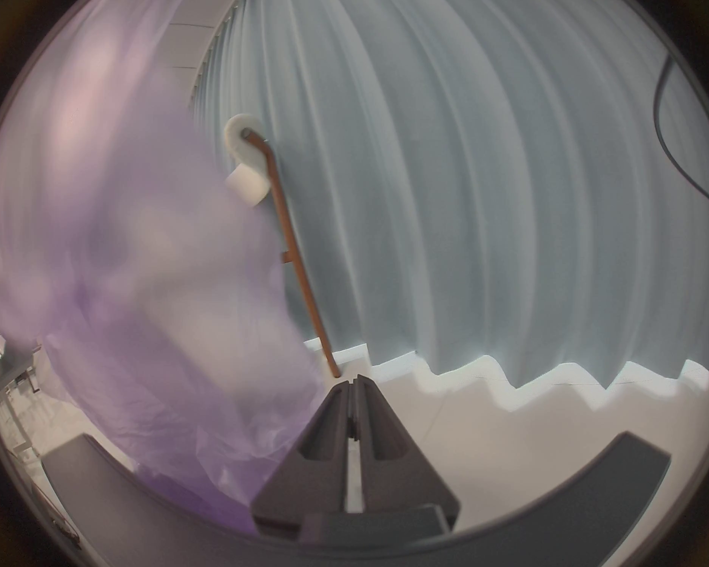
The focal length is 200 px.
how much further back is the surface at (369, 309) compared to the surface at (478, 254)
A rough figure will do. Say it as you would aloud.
one hundred forty millimetres
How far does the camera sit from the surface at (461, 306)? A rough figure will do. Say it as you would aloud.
three hundred eighty-nine millimetres
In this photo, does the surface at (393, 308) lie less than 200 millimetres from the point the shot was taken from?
no
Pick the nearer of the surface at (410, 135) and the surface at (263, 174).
the surface at (410, 135)
